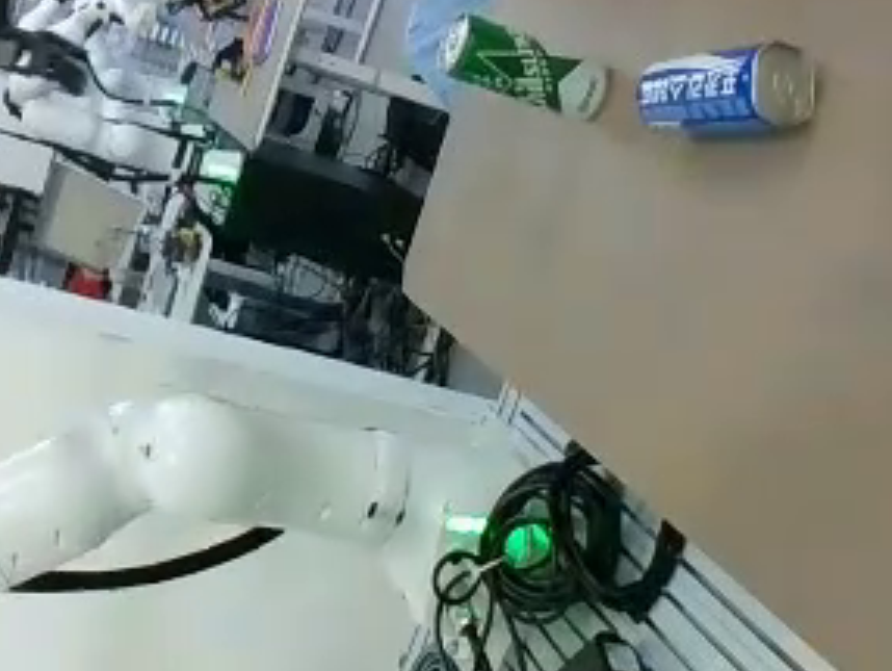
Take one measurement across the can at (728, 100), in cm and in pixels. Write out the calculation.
Real size ≈ 5.3 cm
Edges: (721, 52), (733, 133)
Size in the image = √((733 - 721)² + (133 - 52)²) = 82 px
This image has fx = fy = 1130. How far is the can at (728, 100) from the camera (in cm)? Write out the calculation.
Depth = focal length · real size / size in the image = 1130 · 5.3 / 82 = 73.0 cm
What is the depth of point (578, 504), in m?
0.937
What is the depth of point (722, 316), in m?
0.741
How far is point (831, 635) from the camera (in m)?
0.564
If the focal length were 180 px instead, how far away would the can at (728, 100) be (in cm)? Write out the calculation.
Depth = focal length · real size / size in the image = 180 · 5.3 / 82 = 11.6 cm
